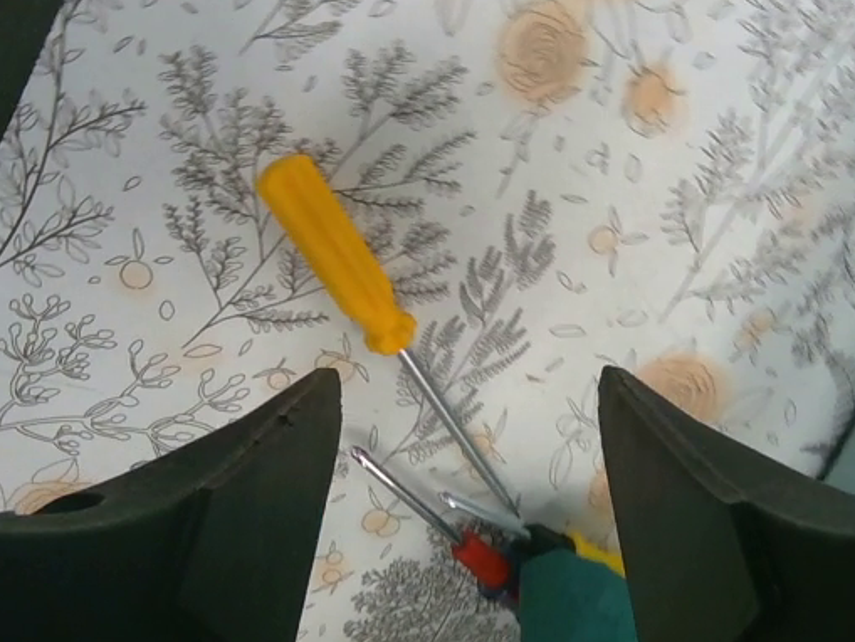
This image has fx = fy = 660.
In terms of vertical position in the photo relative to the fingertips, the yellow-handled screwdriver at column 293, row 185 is further up.
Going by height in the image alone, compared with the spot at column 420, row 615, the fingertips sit higher.
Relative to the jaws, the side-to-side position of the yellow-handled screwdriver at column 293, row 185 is 1.9 inches left.
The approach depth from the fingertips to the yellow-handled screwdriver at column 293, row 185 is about 2.3 inches.
